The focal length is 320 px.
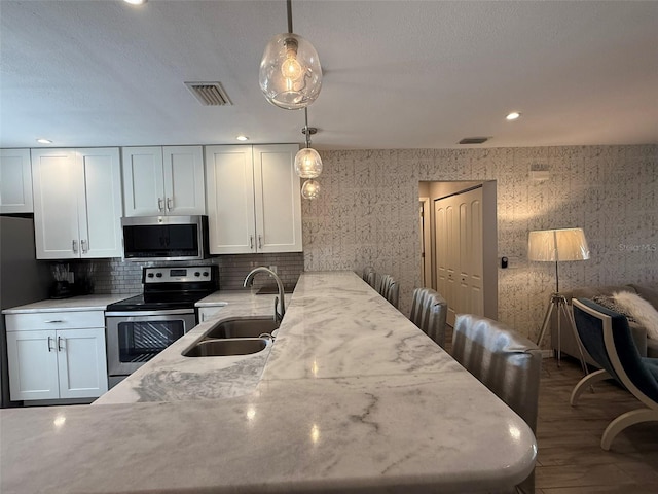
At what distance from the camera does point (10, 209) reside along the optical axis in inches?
117

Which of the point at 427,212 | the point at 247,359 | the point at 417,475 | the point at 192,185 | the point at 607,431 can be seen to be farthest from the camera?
the point at 427,212

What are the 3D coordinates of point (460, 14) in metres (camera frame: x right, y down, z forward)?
(0.55, -0.97, 1.35)

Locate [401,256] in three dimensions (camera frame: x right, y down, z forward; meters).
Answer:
(0.78, 0.10, 3.46)

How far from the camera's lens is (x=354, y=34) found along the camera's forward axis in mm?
1447

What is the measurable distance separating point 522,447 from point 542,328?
3.32m

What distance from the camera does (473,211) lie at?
3.79 meters

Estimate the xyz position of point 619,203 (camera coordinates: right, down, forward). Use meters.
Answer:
(3.12, -0.47, 3.46)

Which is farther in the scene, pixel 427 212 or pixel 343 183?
pixel 427 212

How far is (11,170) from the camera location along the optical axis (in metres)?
2.96

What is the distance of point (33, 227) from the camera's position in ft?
9.84

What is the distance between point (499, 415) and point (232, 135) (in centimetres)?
283

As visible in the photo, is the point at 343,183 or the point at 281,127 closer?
the point at 281,127

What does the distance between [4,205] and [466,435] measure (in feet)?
13.4

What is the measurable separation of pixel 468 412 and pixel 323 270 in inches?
112

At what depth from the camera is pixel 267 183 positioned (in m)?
3.11

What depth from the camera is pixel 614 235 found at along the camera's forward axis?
3.47 m

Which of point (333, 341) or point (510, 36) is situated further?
point (510, 36)

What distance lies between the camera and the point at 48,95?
1.95 meters

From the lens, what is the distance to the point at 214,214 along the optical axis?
310cm

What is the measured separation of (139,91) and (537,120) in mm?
2916

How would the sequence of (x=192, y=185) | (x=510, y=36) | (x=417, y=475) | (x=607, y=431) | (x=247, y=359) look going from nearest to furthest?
1. (x=417, y=475)
2. (x=247, y=359)
3. (x=510, y=36)
4. (x=607, y=431)
5. (x=192, y=185)

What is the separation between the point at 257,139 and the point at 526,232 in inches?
116
